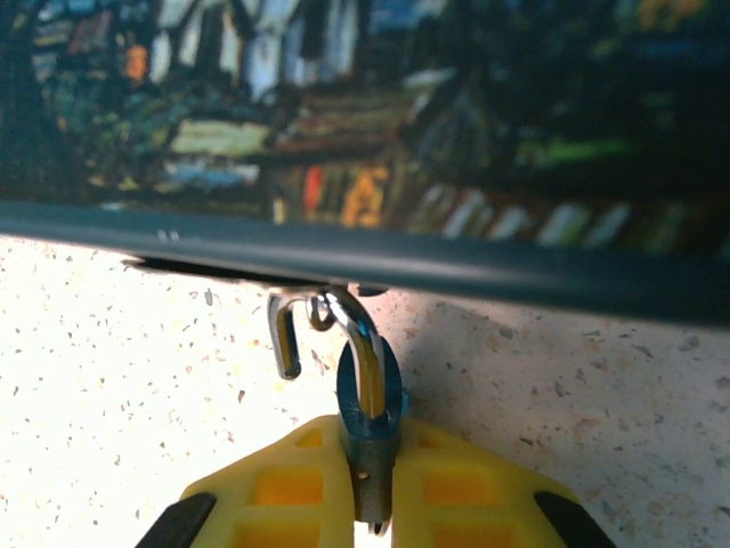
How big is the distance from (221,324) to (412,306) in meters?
0.06

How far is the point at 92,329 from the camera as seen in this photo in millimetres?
147

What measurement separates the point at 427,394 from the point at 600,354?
0.119 feet

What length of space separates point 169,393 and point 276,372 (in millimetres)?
39

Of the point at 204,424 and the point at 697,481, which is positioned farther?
the point at 204,424

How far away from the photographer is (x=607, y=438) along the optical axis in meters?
0.08

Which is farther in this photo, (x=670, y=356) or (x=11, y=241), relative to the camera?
(x=11, y=241)

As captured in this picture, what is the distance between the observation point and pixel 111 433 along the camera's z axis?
0.458 ft

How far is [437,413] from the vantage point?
0.10 meters

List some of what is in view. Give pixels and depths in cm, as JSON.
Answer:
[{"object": "padlock", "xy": [367, 394], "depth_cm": 7.1}]

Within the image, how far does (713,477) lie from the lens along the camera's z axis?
0.08 metres

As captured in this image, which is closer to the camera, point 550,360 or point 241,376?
point 550,360

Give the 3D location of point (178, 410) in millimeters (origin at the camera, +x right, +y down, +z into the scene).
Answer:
(-55, 38, 129)

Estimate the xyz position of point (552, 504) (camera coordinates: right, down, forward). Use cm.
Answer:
(2.5, 3.1, 6.0)

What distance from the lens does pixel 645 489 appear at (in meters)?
0.08

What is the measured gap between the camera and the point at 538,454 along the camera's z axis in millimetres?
88

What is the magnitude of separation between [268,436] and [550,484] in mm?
73

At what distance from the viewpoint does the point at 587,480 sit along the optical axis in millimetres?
84
